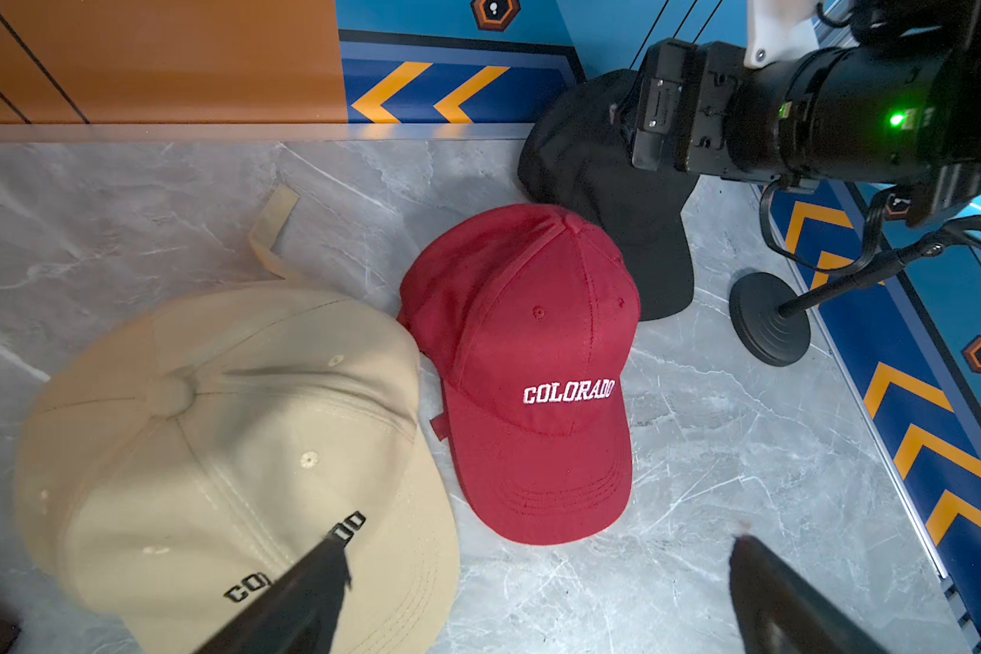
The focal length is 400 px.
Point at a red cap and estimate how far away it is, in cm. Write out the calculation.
Location: (520, 314)
Endpoints: (486, 212), (593, 533)
Apparent size = sqrt((593 - 486)^2 + (533 - 212)^2) = 338 px
True size: about 25.2 cm
Depth = focal length * true size / apparent size = 400 * 25.2 / 338 = 29.8 cm
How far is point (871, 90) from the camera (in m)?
0.168
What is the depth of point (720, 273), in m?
0.507
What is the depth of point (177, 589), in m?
0.189
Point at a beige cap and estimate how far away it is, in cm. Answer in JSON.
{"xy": [224, 435], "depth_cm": 17.1}
